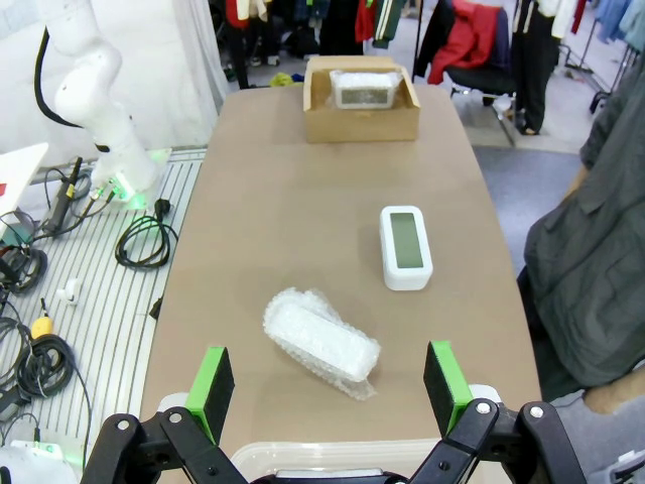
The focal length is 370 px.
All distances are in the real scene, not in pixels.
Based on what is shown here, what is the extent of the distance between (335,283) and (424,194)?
259 millimetres

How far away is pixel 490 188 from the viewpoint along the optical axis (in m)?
1.906

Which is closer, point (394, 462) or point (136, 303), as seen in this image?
point (394, 462)

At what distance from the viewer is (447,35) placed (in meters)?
1.936

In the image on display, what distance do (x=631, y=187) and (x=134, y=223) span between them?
3.289 ft

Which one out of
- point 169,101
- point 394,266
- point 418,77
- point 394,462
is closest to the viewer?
point 394,462

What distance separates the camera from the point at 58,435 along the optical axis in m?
0.538

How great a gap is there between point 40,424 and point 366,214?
0.820 metres

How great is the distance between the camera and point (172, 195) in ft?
2.960

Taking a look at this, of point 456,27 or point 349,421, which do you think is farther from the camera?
point 456,27

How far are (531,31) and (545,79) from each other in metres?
0.339

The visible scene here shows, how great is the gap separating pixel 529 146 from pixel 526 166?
0.236m

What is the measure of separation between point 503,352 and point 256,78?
2.694m

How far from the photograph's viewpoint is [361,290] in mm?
572

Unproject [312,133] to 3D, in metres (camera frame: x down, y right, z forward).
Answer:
(-0.249, -0.024, 0.761)

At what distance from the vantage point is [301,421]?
459mm

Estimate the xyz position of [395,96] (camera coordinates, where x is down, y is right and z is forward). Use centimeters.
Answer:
(-38.5, 18.0, 85.6)

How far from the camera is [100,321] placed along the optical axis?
70.1cm

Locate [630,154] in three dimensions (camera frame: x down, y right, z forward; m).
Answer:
(-0.141, 0.456, 0.394)

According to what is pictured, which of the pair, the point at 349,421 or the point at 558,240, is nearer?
the point at 349,421

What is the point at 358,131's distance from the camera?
29.76 inches

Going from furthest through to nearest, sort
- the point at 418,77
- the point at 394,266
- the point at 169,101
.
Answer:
the point at 418,77, the point at 169,101, the point at 394,266

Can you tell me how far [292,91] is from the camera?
0.919m
